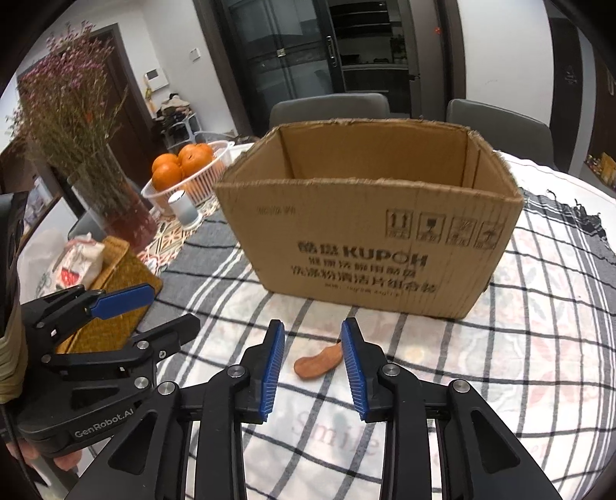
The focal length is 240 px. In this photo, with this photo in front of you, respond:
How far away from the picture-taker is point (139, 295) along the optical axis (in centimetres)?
14.9

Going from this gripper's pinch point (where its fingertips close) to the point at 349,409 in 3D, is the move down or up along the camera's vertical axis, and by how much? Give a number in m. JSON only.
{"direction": "down", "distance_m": 0.094}

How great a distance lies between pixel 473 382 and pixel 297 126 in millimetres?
336

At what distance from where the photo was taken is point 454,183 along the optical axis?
237mm

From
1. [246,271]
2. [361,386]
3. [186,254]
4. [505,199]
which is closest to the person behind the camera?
[361,386]

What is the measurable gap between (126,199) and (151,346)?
444 millimetres

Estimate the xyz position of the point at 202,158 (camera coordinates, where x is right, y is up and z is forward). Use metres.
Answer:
(-0.229, 0.222, 0.423)

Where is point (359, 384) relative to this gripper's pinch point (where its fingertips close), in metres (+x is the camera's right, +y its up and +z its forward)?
(0.016, -0.006, -0.053)

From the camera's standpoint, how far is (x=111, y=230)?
1.196 feet

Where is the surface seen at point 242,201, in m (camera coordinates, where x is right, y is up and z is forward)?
(-0.054, 0.049, 0.174)

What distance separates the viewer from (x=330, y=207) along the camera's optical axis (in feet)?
0.500

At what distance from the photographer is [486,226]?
0.390 feet

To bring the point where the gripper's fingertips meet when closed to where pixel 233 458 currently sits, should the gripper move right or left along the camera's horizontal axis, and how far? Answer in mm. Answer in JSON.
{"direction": "left", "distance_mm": 21}

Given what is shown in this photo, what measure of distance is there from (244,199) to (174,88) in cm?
208.9

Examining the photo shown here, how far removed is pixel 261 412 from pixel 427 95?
5.604ft

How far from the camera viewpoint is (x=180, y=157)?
0.451 m

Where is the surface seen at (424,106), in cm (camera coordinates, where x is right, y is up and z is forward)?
(73.6, 103.8, 116.6)

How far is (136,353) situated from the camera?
3.54 inches

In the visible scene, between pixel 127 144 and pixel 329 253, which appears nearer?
pixel 329 253

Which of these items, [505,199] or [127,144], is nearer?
[505,199]

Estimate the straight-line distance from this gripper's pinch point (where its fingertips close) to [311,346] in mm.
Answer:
113

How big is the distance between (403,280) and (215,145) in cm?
62.0

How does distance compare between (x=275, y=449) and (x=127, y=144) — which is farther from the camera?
(x=127, y=144)

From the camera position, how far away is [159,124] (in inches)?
52.69

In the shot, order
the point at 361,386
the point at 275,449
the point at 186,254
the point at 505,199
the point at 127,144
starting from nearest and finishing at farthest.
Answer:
the point at 361,386
the point at 505,199
the point at 275,449
the point at 186,254
the point at 127,144

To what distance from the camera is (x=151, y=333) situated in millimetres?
108

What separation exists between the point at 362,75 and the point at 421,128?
3196 mm
